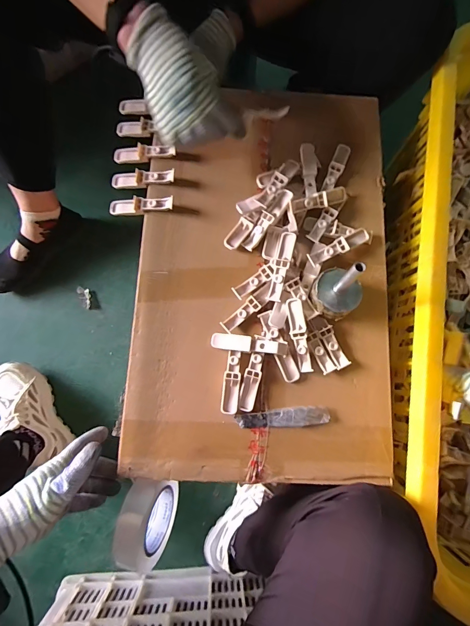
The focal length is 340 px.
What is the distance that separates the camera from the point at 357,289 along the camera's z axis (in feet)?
1.426

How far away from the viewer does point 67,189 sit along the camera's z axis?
0.742m

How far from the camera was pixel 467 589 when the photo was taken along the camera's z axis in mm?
378

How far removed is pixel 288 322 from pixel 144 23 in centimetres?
39.7

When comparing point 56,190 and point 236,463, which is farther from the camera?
point 56,190

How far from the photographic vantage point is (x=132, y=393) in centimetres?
44.2

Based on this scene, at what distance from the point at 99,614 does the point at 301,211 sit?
0.770 meters

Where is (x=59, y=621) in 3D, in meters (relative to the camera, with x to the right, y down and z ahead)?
(-0.306, 0.538, 0.585)

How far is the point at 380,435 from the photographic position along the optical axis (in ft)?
1.418

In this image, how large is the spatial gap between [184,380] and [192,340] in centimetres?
5.5

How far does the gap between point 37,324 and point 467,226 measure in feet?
2.875

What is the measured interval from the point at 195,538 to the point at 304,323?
21.80 inches

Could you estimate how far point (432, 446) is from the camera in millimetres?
379

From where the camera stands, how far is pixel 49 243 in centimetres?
76.1

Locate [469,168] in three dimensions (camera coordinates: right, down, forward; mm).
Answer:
(416, -256, 595)

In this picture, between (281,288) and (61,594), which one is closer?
(281,288)

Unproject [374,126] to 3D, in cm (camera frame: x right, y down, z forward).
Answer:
(22.0, -29.3, 52.7)

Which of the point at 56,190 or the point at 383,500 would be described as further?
the point at 56,190

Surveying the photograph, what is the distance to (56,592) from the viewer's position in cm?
67.9

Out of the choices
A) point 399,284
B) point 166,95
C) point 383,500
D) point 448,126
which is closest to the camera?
point 383,500

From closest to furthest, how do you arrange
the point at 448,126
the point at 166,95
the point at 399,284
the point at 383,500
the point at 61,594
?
the point at 383,500 → the point at 166,95 → the point at 448,126 → the point at 399,284 → the point at 61,594

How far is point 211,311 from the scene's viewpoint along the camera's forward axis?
0.461m

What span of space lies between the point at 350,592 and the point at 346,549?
0.033m
